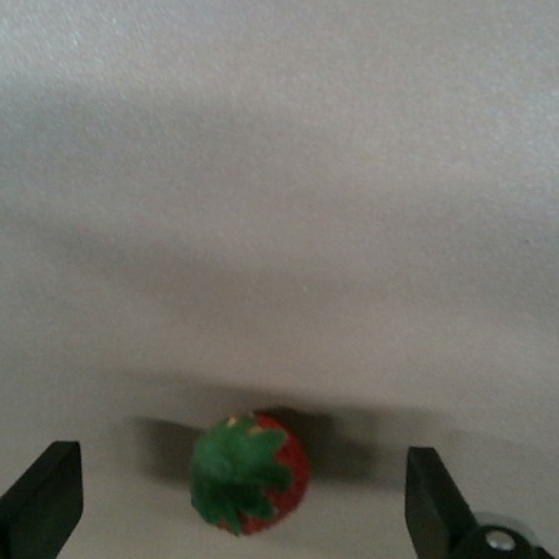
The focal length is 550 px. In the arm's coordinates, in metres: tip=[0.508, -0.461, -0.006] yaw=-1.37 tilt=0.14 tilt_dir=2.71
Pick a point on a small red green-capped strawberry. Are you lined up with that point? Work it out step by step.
Small red green-capped strawberry: pixel (248, 468)
Where the gripper would land: (245, 477)
Gap right in the image ≈ 0.005 m
Gap up in the image ≈ 0.016 m
Image right, in the arm's axes = (cos(yaw), sin(yaw)) = (cos(-1.37), sin(-1.37)) = (0.199, -0.980)
Image up, in the arm's axes = (-sin(yaw), cos(yaw)) = (0.980, 0.199)
Move = gap right × image right + gap up × image up = 0.005 × (0.199, -0.980) + 0.016 × (0.980, 0.199) = (0.017, -0.002) m
New position = tip + move = (0.508, -0.461) + (0.017, -0.002) = (0.525, -0.463) m
Distance to move = √(0.017² + (-0.002)²) = 0.017 m
Lined up (within 0.02 m)? 0.017 < 0.02, so yes
